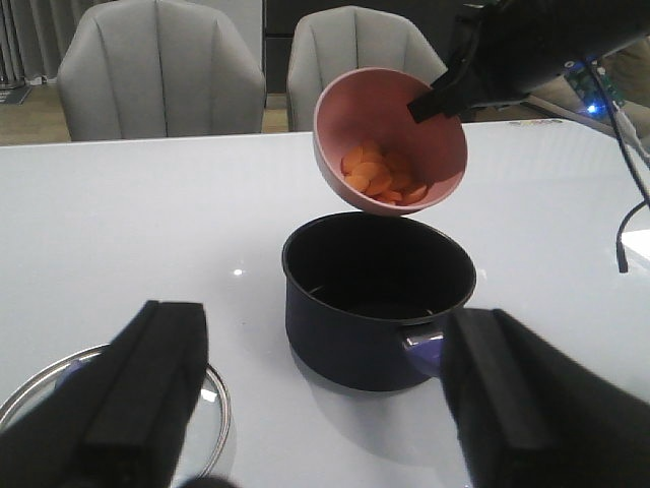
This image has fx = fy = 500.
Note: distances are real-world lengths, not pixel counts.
The distance of the point at (484, 349) from the point at (60, 432) is about 70 mm.
The distance of the point at (157, 169) from the point at (417, 69) is about 851 mm.
The distance of the point at (424, 311) from the point at (486, 327) is about 406 mm.
Of the point at (60, 432) and the point at (424, 311), the more distant from the viewpoint is the point at (424, 311).
Given the point at (417, 69) and the point at (484, 349), the farther one from the lens is the point at (417, 69).
The point at (235, 448) lies at roughly 367 mm from the camera.
The estimated depth of the point at (486, 327) from the camera is 99 mm.
